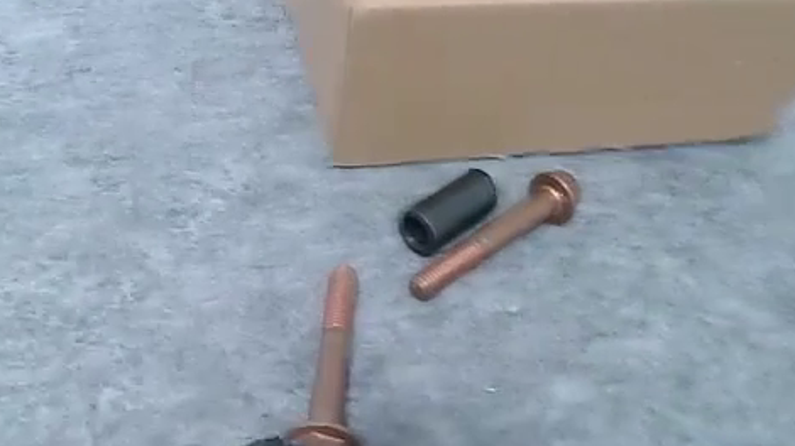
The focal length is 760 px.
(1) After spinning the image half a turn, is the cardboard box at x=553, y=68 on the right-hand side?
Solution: no
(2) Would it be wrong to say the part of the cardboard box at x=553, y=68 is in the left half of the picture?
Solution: yes
